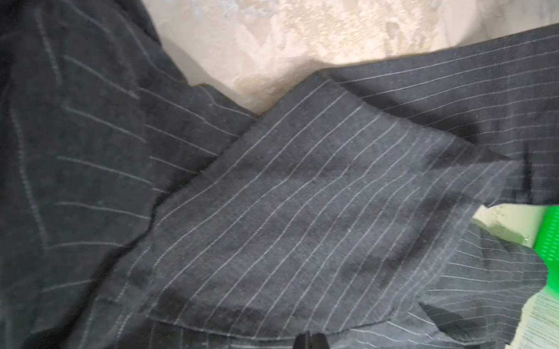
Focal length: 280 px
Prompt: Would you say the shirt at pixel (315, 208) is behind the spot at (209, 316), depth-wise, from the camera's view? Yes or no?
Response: Yes.

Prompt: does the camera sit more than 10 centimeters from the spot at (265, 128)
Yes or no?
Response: Yes.

